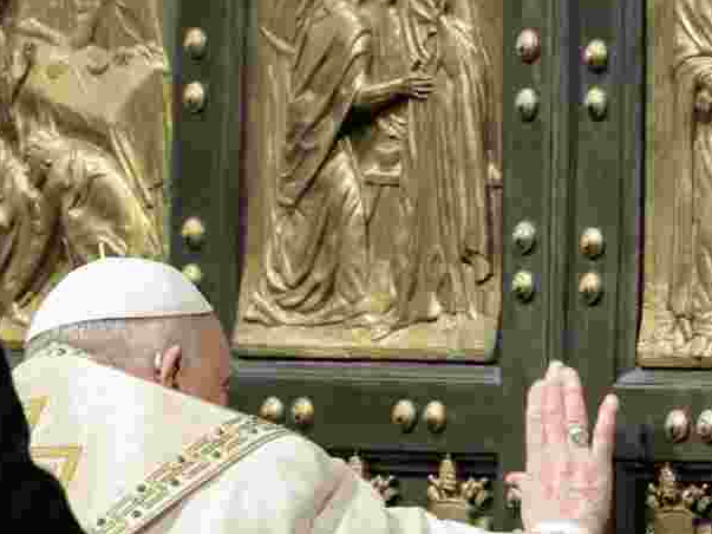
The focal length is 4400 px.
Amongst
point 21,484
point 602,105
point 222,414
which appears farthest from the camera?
point 602,105

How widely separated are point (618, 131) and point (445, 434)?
719mm

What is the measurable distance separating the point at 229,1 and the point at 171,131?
314 millimetres

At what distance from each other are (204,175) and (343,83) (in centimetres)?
41

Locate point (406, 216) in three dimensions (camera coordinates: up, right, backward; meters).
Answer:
(0.10, 0.10, -9.05)

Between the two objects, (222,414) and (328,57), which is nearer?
(222,414)

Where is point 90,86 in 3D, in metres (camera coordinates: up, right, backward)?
(0.39, -0.58, -9.54)

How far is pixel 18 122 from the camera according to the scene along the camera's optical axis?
9.67 m

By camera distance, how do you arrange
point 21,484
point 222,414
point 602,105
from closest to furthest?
1. point 21,484
2. point 222,414
3. point 602,105

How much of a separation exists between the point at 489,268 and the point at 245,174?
682 mm

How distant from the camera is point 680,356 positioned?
8.61 metres

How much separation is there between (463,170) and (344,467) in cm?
156

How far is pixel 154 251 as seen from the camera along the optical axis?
9.42 meters

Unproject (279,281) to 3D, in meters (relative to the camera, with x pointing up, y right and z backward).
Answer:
(-0.03, -0.16, -9.20)

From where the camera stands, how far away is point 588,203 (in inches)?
345

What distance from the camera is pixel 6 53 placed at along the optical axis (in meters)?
9.71

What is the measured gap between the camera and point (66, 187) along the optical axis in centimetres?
952

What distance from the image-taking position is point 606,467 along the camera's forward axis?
8257 millimetres

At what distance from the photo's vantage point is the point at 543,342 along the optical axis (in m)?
8.80

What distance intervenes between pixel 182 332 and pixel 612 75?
1346 millimetres

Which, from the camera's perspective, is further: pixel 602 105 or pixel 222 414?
pixel 602 105

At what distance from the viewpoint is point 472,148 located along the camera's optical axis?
8.95 m

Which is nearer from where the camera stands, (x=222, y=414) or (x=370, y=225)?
(x=222, y=414)
